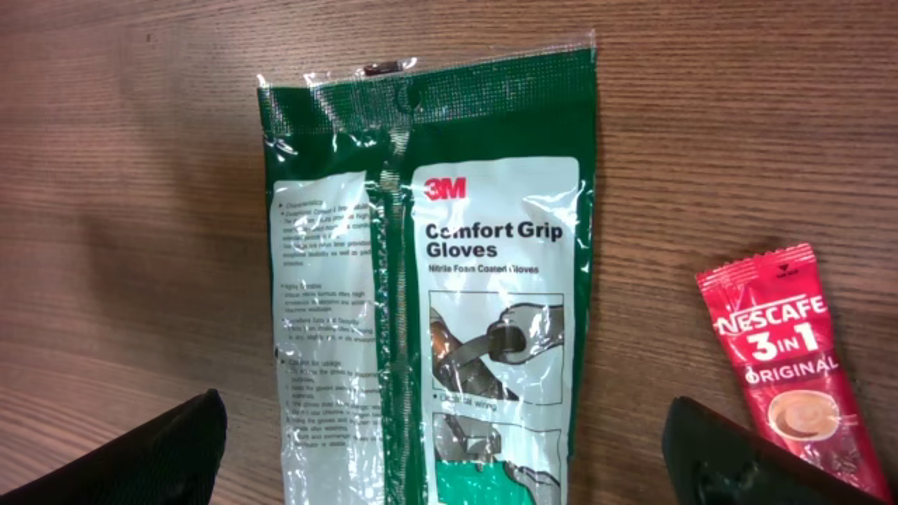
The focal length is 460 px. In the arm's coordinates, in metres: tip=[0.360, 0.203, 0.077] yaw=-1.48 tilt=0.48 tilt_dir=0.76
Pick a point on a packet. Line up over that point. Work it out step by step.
Packet: pixel (762, 292)
Where the gripper would land: (505, 339)
Error right in the picture ~ 0.080 m
Error up in the picture ~ 0.020 m
Picture right, in the arm's axes = (cos(yaw), sin(yaw)) = (cos(-1.48), sin(-1.48)) = (0.091, -0.996)
Picture up, in the arm's axes = (-sin(yaw), cos(yaw)) = (0.996, 0.091)
Move = error right * picture right + error up * picture up = 0.080 * (0.091, -0.996) + 0.020 * (0.996, 0.091) = (0.027, -0.078) m
New position = tip + move = (0.360, 0.203) + (0.027, -0.078) = (0.387, 0.125) m
Length of the move = sqrt(0.027**2 + (-0.078)**2) = 0.083 m
Lined up before moving (within 0.02 m)? 0.083 >= 0.02, so no
